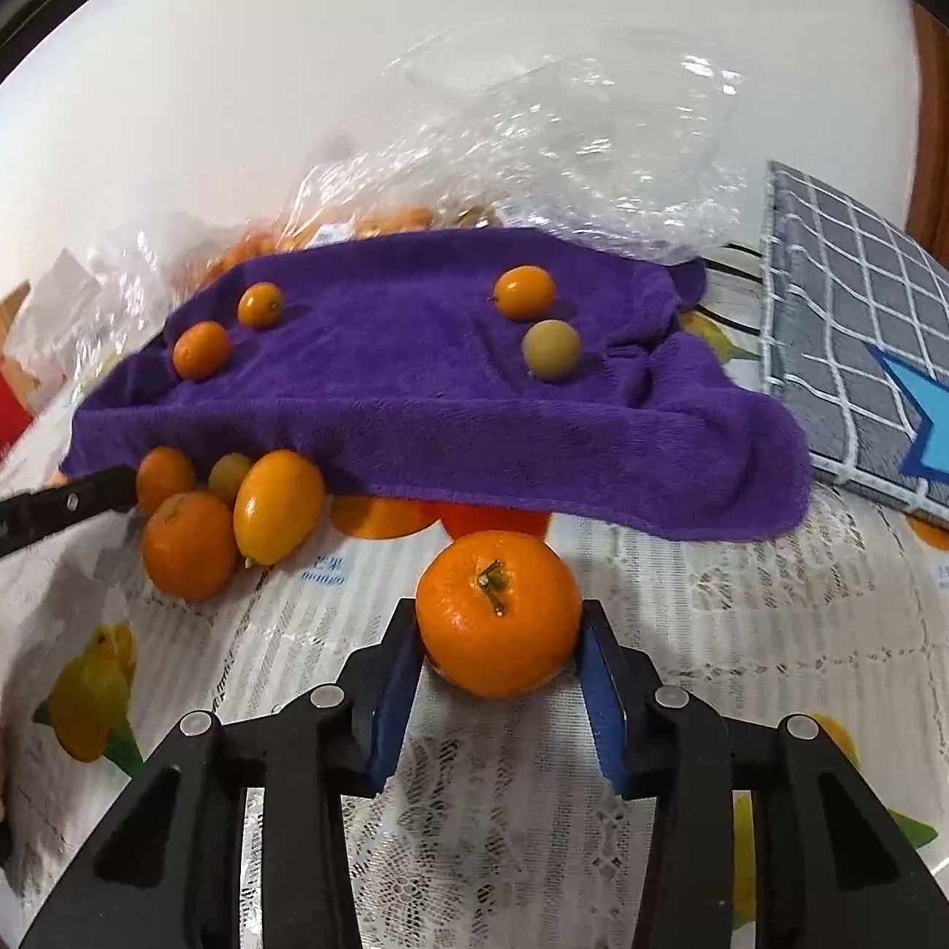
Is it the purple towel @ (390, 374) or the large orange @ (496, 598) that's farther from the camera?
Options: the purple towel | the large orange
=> the purple towel
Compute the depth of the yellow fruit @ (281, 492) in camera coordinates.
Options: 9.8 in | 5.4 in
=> 5.4 in
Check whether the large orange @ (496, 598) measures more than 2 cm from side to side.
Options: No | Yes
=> Yes
